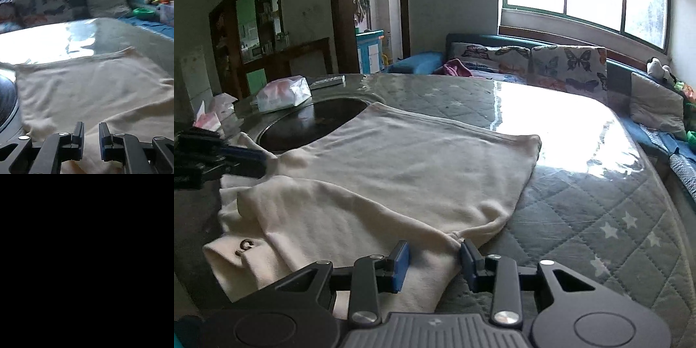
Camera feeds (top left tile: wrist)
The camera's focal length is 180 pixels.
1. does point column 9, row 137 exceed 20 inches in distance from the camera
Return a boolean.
False
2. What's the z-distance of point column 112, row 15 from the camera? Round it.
209 centimetres
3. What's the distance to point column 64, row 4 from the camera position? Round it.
188 centimetres
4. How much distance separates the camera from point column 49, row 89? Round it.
30 centimetres
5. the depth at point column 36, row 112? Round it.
26 centimetres
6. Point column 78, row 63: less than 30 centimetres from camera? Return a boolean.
False
